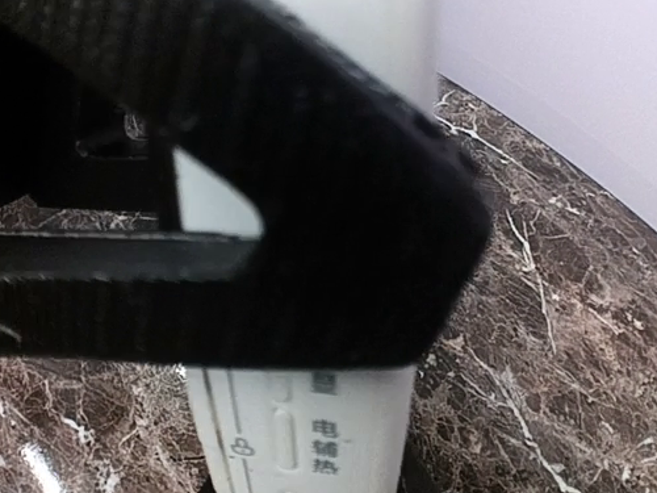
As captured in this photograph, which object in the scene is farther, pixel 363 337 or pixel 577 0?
pixel 577 0

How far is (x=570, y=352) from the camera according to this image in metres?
0.37

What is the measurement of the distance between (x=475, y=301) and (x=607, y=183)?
326mm

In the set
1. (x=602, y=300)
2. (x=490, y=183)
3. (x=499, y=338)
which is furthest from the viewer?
(x=490, y=183)

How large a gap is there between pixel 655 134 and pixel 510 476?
1.477 feet

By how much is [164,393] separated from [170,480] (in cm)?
6.5

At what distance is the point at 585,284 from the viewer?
0.42 meters

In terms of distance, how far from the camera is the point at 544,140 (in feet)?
1.92

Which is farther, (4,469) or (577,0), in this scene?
(577,0)

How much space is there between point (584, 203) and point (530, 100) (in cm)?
17.4

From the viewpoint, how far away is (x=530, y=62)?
54.5 cm

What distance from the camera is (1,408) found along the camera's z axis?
26.5cm

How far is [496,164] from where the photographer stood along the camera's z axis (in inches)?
20.27

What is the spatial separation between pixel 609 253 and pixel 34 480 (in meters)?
0.59

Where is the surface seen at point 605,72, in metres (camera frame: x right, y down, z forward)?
(0.357, -0.217, 0.473)

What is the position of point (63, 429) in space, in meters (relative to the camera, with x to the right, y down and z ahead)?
(-0.190, 0.135, 0.269)

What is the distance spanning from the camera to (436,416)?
0.32 m

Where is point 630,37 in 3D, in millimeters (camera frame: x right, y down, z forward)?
(372, -249, 424)

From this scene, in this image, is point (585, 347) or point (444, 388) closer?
point (444, 388)

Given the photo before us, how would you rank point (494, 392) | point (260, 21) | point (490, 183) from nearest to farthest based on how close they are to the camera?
point (260, 21) → point (494, 392) → point (490, 183)

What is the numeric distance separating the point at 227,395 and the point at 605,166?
0.63 m

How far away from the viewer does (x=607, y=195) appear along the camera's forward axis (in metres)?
0.52

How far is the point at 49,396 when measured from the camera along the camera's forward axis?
0.28 meters
